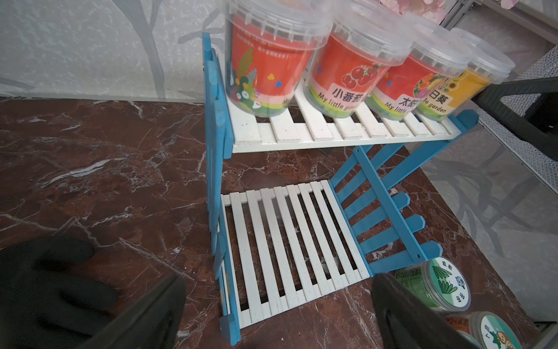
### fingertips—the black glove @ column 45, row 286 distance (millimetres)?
343

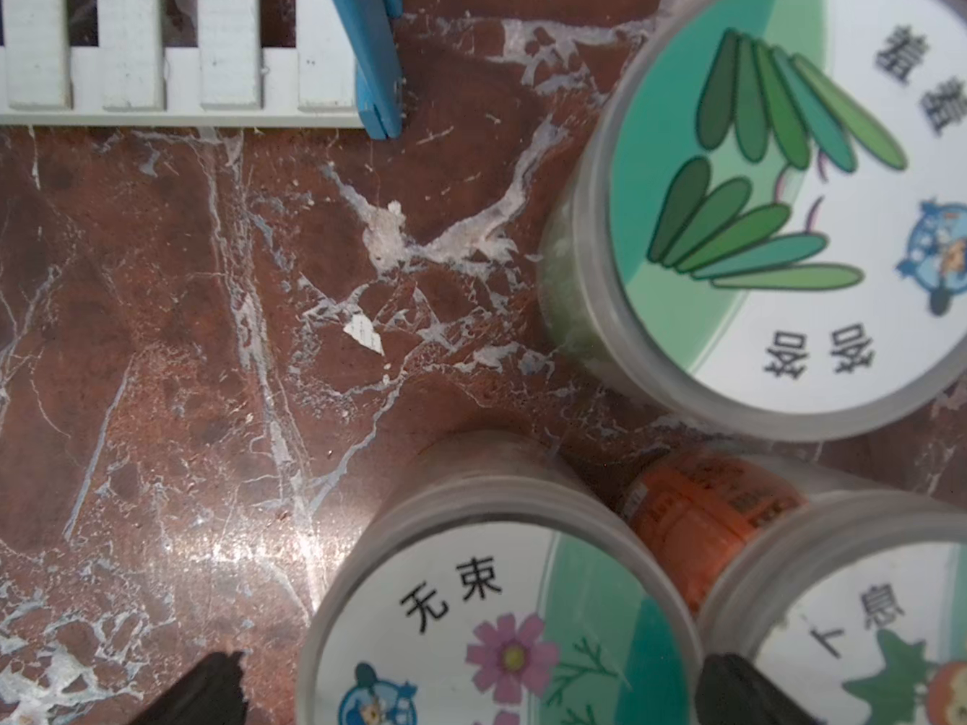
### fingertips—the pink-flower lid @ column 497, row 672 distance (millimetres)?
6

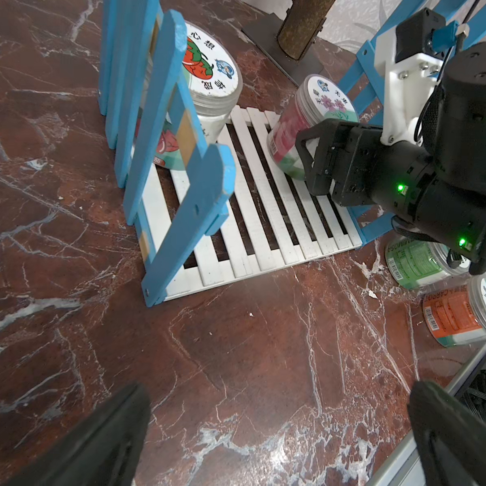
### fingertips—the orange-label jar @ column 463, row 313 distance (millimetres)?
387

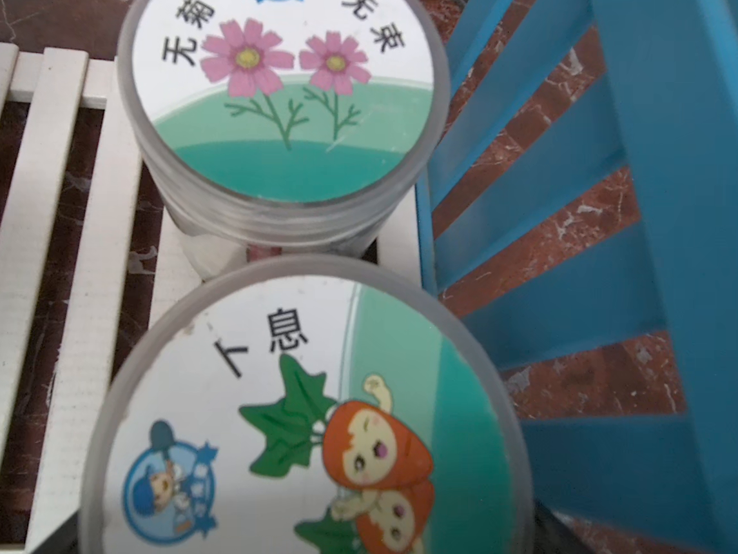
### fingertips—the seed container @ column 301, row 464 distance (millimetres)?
22

